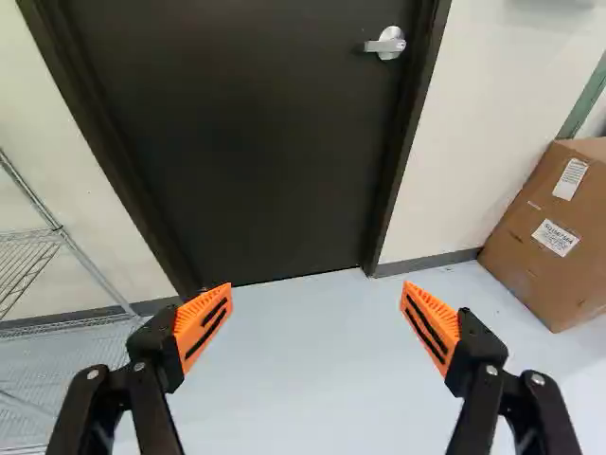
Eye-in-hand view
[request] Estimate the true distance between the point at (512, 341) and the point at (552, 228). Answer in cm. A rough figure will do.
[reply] 55 cm.
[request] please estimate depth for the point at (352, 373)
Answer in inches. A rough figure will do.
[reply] 36 in.
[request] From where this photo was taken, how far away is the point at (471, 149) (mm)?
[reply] 940 mm.
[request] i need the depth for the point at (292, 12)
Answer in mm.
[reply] 596 mm.
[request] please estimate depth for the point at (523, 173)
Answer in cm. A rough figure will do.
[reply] 109 cm.
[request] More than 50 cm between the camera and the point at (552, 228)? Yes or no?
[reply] Yes.
